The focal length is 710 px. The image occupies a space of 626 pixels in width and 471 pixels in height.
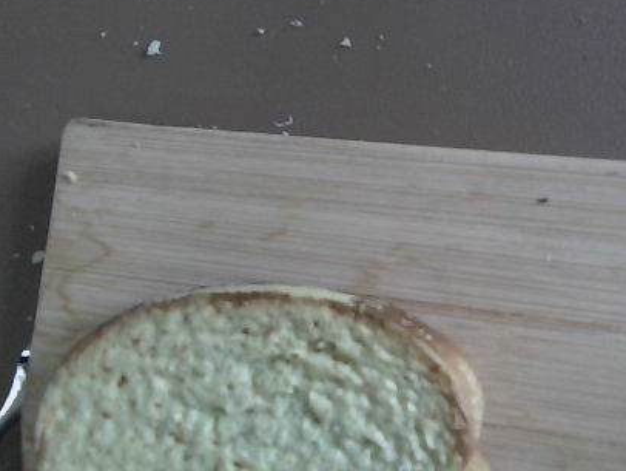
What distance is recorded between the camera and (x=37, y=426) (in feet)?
0.569

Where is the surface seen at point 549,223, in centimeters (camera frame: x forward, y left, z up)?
(16.4, -5.6, 0.3)

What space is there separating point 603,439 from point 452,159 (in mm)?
73

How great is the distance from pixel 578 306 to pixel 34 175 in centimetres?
16.1

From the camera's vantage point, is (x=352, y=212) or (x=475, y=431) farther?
(x=352, y=212)

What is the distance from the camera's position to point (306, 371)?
157 millimetres

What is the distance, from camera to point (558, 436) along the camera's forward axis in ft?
0.525

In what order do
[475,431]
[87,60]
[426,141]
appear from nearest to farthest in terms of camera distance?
[475,431]
[426,141]
[87,60]

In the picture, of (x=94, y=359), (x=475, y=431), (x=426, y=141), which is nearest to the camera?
(x=475, y=431)

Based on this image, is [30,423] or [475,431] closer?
[475,431]

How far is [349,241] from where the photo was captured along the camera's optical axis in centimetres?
17.6

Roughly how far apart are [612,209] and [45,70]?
0.556ft

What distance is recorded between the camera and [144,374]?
0.546 feet

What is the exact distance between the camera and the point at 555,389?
0.528ft

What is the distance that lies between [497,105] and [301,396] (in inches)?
3.61

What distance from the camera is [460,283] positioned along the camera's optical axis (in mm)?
168

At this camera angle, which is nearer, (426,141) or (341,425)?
(341,425)

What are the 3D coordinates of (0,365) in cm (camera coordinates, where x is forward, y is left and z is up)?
(21.8, 9.1, -3.8)

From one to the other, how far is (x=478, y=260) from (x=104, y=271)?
0.320 ft

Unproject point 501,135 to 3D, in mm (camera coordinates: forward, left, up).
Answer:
(186, -50, 27)

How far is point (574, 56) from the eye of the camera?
18.3 cm

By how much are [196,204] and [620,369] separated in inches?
4.37

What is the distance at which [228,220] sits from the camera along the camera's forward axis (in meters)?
0.185
